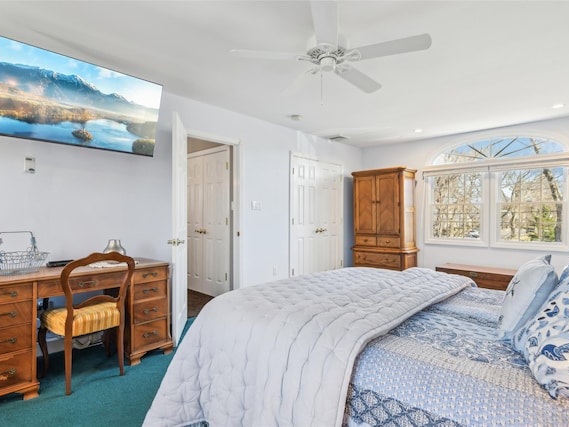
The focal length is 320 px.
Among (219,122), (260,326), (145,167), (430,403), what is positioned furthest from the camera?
(219,122)

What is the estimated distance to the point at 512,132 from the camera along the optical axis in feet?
14.6

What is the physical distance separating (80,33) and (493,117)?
452 cm

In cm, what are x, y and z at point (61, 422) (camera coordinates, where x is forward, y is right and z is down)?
(191, -129, 122)

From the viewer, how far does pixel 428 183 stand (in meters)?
5.27

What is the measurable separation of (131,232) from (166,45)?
174 cm

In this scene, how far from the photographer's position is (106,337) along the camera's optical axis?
8.98 ft

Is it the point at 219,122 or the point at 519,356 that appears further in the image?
the point at 219,122

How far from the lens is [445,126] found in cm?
452

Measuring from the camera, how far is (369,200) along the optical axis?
5.34 metres

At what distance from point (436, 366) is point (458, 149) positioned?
4818mm

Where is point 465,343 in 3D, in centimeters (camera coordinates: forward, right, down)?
(126, 73, 52)

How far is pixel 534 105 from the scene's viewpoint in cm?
360

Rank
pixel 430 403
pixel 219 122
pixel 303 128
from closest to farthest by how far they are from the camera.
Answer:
pixel 430 403, pixel 219 122, pixel 303 128

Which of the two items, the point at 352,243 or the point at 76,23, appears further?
the point at 352,243

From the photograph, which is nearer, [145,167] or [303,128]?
[145,167]

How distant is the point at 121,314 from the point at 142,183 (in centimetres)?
136

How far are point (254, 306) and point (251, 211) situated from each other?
273cm

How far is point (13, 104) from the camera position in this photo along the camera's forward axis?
2.34 meters

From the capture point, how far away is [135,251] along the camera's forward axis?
3228 mm

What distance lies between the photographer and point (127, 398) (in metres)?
2.14

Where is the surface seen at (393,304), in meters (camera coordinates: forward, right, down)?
(1.56, 0.54, 0.45)

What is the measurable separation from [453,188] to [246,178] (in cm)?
334
